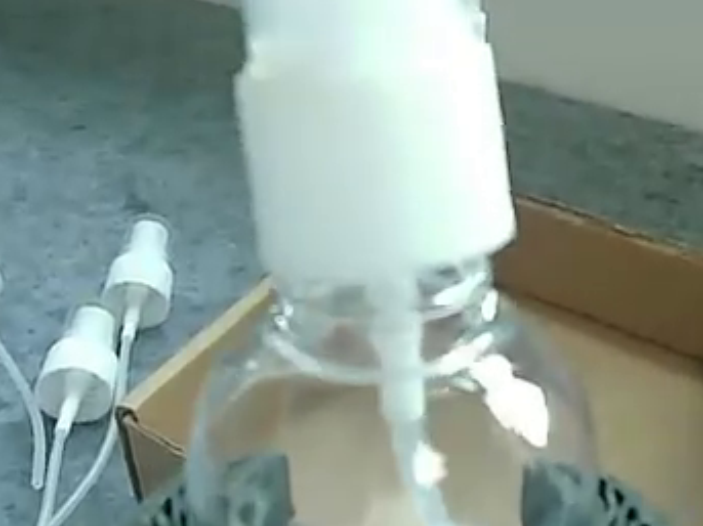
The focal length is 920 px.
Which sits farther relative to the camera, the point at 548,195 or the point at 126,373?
the point at 548,195

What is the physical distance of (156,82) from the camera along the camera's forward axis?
486mm

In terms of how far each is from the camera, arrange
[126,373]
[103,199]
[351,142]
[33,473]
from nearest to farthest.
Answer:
[351,142] < [33,473] < [126,373] < [103,199]

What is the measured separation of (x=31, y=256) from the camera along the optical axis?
0.366 m

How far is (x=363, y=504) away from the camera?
0.087 meters

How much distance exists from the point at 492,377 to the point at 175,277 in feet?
0.912

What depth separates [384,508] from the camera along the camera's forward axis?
0.087 meters

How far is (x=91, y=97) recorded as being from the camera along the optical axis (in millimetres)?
472

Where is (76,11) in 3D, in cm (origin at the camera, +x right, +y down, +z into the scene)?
(-15.7, -14.5, 55.9)

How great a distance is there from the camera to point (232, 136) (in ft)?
1.454

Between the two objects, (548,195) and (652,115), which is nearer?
(548,195)

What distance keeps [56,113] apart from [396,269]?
40.8 cm

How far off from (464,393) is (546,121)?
15.45 inches

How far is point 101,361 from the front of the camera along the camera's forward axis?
0.292 m

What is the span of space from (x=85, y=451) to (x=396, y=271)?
8.95 inches

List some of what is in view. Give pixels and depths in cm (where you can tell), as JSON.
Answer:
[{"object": "cardboard box", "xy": [695, 320], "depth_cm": 30.8}, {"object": "clear bottle", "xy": [376, 475]}]

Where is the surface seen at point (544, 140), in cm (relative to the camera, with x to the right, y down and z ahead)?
(9.4, -6.0, 44.7)

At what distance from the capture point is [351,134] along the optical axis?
0.255ft
